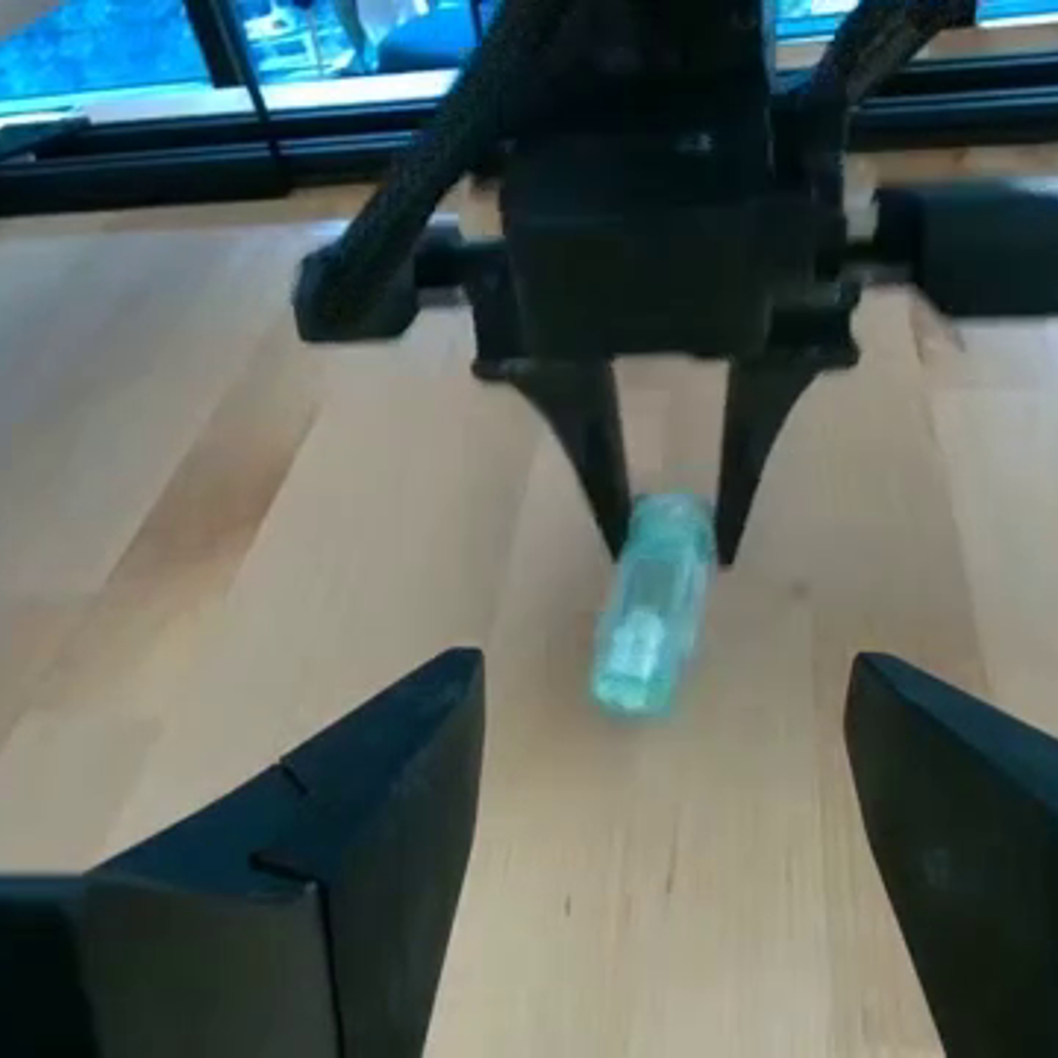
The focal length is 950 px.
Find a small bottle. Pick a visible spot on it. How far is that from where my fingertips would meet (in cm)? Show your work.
Where the fingertips would meet: pixel (673, 704), depth: about 11.0 cm
Small bottle: pixel (656, 598), depth: about 26.6 cm
Forward = object depth - fingertip depth = 26.6 - 11.0 = 15.6 cm
Right of the fingertips: about 1.0 cm
Down from the fingertips: about -0.2 cm
Total distance = sqrt(forward^2 + right^2 + down^2) = sqrt(15.6^2 + 1.0^2 + (-0.2)^2) = 15.6 cm
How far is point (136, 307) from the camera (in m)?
0.466
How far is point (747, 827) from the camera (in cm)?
23.6
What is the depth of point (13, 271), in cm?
51.1
